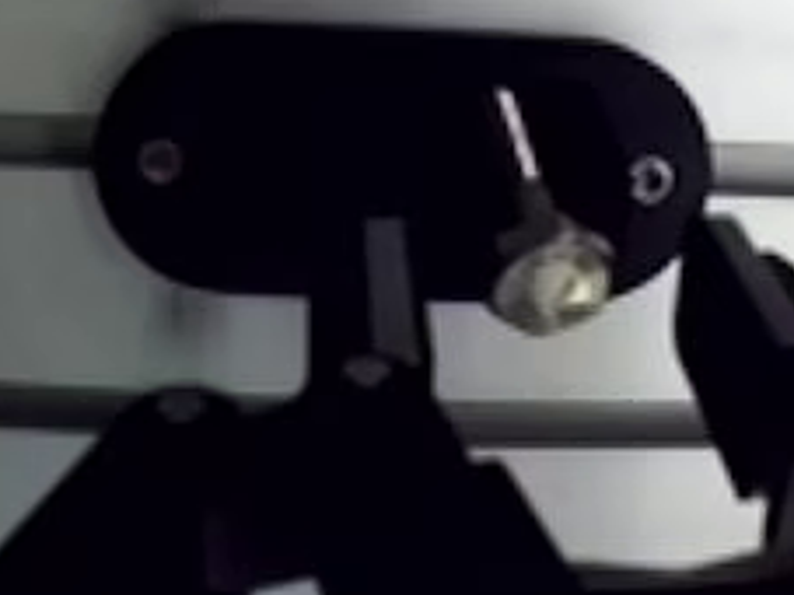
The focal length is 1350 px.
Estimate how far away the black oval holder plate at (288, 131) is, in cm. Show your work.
True size ≈ 10.2 cm
Edges: (96, 152), (707, 178)
Apparent size = √((707 − 96)² + (178 − 152)²) = 612 px
Distance = focal length × true size ÷ apparent size = 1350 × 10.2 ÷ 612 = 22.5 cm
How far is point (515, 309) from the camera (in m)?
0.183
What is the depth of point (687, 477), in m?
0.246
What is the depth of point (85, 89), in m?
0.227
